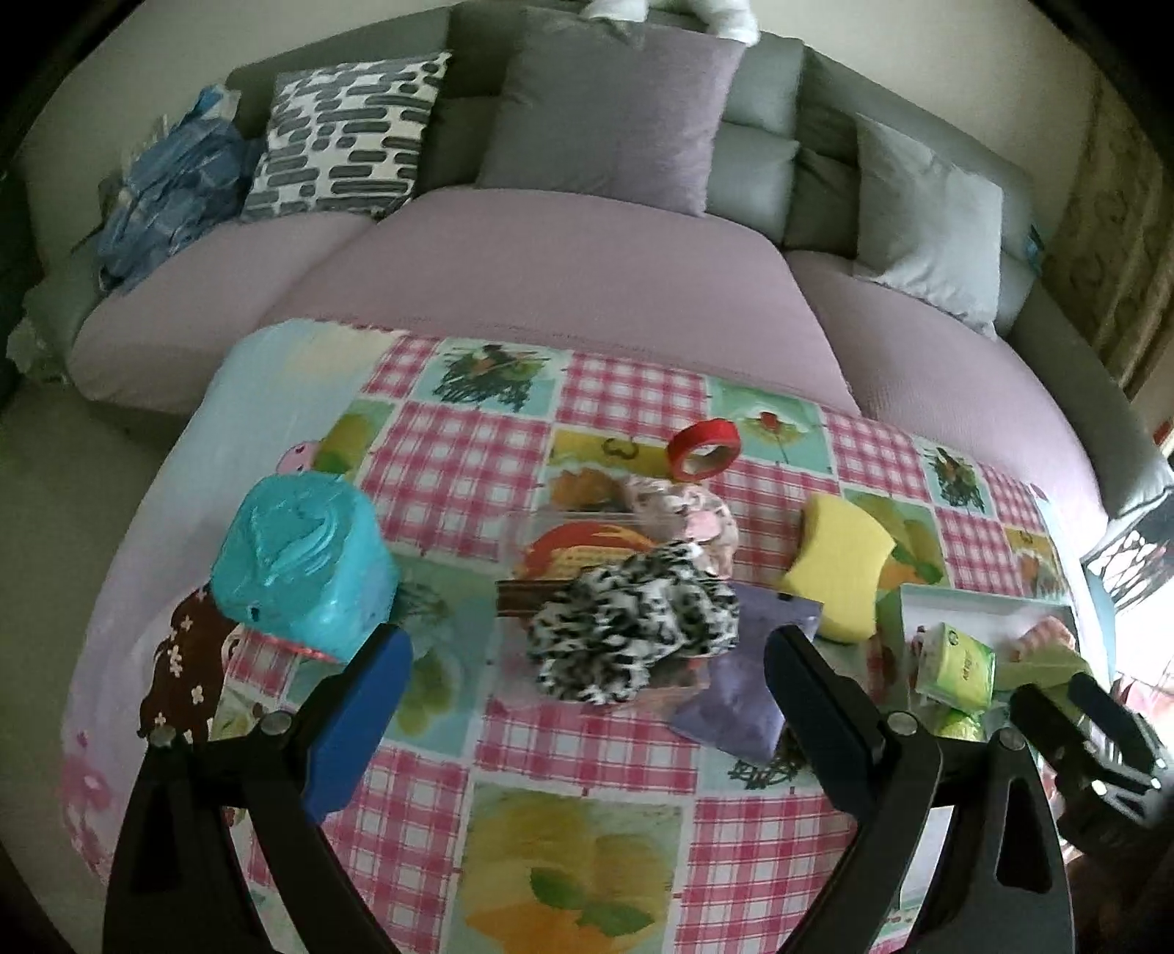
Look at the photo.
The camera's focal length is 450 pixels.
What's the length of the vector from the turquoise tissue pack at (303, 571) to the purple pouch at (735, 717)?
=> around 22.9cm
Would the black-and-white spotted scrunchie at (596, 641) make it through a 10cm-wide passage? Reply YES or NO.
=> YES
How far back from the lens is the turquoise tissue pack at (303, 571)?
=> around 16.9cm
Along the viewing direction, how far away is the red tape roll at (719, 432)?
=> around 28.7cm
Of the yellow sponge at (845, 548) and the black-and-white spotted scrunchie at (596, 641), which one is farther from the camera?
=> the yellow sponge
